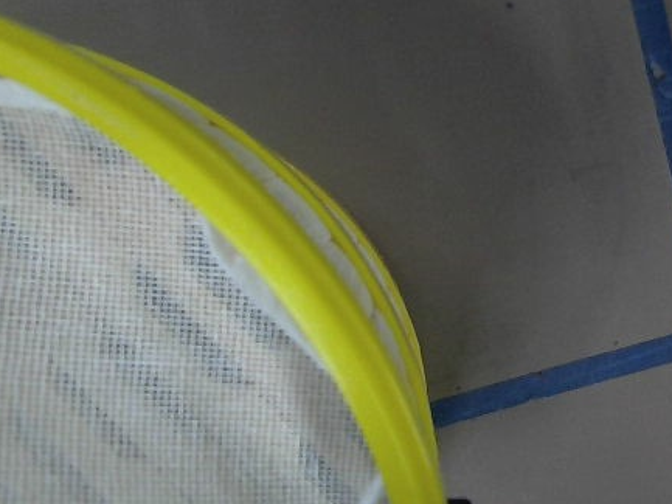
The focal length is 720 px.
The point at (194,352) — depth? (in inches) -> 5.9
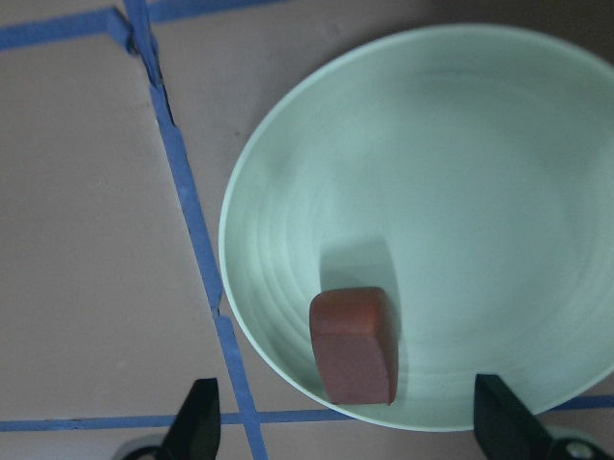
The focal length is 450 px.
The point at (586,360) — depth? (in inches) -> 8.5
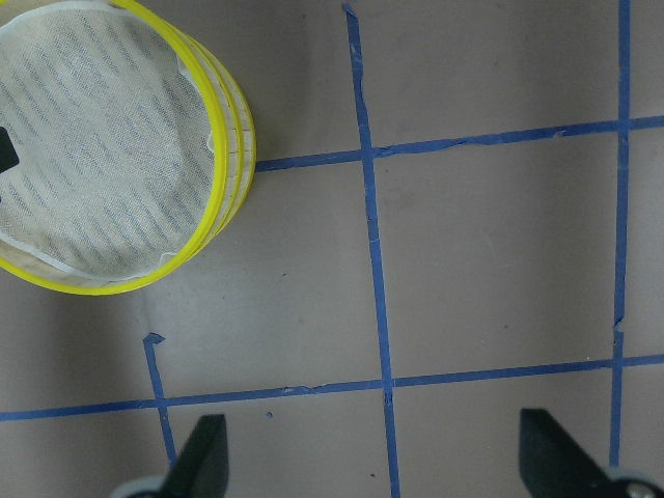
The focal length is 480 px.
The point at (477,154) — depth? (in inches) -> 17.7
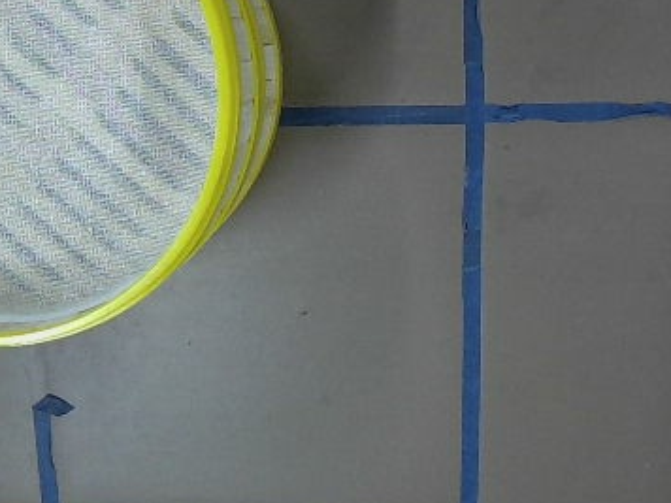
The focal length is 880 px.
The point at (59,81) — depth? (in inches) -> 15.0
